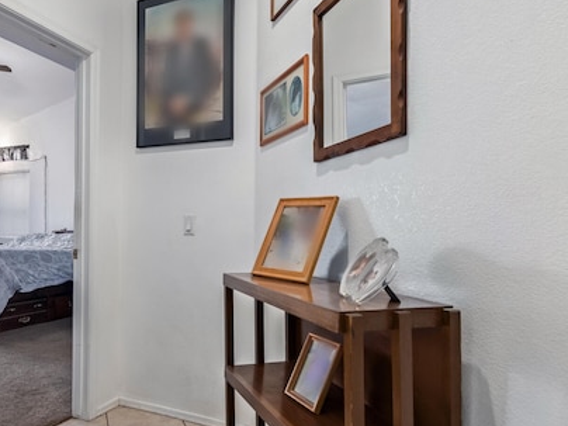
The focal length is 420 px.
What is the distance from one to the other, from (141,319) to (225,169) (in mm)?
1011

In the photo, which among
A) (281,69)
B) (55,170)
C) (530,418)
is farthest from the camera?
(55,170)

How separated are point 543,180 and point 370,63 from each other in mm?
591

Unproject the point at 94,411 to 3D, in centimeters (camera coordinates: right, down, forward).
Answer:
(-104, 109, 216)

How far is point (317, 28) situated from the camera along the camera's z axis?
1.46m

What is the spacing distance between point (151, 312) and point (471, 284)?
1892 millimetres

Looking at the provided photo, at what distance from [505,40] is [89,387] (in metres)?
2.34

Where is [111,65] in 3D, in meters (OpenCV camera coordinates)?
(-1.01, -0.87, 2.33)

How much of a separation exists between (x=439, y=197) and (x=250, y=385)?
2.47 ft

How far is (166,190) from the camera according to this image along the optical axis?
2313 mm

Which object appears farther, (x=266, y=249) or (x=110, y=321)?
(x=110, y=321)

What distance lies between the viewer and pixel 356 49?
49.3 inches

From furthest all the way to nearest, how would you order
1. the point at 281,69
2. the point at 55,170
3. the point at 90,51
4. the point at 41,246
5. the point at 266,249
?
1. the point at 55,170
2. the point at 41,246
3. the point at 90,51
4. the point at 281,69
5. the point at 266,249

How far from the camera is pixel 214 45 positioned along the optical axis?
88.7 inches

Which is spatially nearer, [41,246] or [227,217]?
[227,217]

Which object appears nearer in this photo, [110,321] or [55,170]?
[110,321]

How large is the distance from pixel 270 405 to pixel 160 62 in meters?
1.97

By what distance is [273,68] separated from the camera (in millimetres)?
1905

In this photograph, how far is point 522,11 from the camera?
2.60 ft

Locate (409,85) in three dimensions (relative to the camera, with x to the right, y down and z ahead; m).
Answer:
(0.29, -0.30, 1.04)

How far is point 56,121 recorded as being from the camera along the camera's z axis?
5.65m

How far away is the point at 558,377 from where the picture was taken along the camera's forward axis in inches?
28.6

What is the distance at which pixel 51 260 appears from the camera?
3977mm
